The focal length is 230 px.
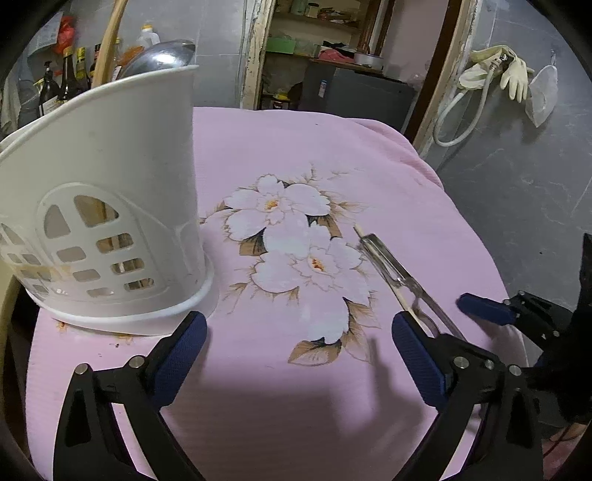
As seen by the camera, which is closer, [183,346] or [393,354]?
[183,346]

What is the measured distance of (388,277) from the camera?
0.18 m

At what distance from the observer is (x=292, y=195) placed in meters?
0.22

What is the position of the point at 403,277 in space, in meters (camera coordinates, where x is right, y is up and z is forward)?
(0.091, -0.024, 0.179)

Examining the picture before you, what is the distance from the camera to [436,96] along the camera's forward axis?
626 mm

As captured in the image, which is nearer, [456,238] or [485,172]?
[456,238]

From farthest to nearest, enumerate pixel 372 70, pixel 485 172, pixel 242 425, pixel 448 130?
pixel 372 70 → pixel 448 130 → pixel 485 172 → pixel 242 425

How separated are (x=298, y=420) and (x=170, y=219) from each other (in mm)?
116

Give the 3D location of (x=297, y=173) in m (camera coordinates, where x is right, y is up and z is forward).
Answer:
(0.000, 0.087, 0.250)

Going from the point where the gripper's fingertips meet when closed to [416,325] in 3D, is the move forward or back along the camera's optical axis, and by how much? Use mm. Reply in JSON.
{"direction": "back", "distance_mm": 39}

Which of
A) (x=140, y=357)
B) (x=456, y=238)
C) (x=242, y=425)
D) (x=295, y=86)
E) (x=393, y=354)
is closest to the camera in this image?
(x=140, y=357)

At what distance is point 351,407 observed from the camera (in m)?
0.10

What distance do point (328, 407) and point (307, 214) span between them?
6.20 inches

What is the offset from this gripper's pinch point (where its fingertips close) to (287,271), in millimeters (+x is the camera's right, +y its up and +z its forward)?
(-6, 20, 28)

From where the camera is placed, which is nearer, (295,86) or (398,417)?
(398,417)

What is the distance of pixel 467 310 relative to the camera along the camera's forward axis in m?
0.16

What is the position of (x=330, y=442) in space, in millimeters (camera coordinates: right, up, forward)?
(18, -105, 89)

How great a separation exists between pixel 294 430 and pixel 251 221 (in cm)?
15.7

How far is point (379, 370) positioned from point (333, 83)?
1.14 metres

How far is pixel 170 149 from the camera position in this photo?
0.195ft

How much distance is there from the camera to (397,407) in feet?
0.35

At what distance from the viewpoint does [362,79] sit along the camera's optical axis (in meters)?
0.84

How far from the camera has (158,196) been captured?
0.07m

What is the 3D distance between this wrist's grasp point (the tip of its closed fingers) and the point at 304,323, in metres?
0.01

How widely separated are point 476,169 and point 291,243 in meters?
0.89

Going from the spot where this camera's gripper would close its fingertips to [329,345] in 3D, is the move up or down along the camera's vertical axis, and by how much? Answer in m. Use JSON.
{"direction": "down", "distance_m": 0.023}

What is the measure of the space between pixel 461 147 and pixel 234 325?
1.03m
